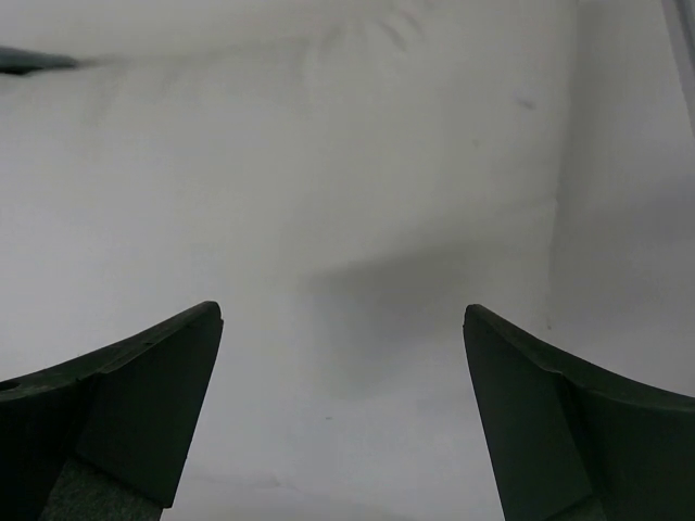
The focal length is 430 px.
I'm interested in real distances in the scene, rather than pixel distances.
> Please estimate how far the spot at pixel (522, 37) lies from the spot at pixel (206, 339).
32.1 centimetres
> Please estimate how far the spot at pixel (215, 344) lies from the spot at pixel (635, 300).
30.8 centimetres
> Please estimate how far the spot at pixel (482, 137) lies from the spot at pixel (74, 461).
32.9 centimetres
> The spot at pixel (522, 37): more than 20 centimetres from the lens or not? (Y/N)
Y
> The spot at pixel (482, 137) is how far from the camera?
33.6 centimetres
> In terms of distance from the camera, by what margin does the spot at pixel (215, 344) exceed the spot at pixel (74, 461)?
7.2 centimetres
